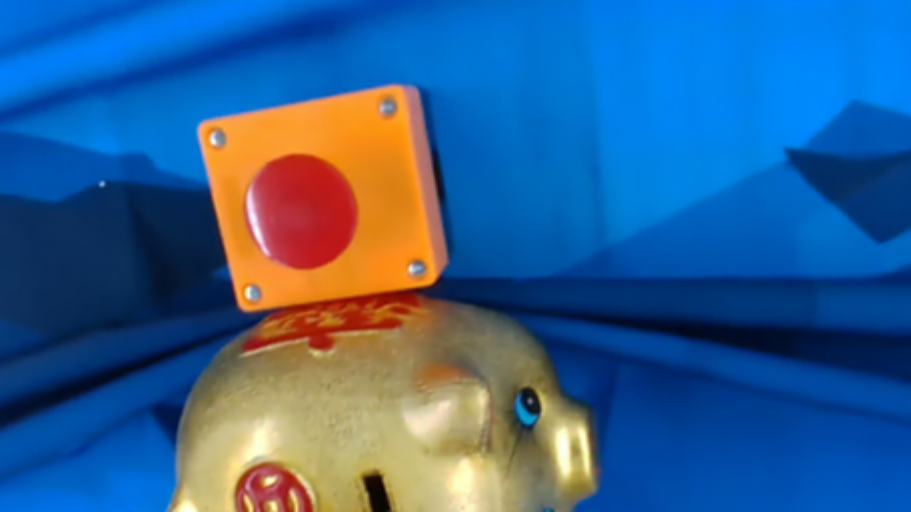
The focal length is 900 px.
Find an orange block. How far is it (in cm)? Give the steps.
Location: (320, 163)
Opposite edges: (307, 102), (342, 297)
Span in the image = sqrt((342 - 307)^2 + (297 - 102)^2) = 198 px
Real span: about 7.1 cm
Distance = focal length * real span / span in the image = 900 * 7.1 / 198 = 32.3 cm
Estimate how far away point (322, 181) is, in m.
0.302
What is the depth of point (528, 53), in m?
0.366
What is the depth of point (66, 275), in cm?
42.9
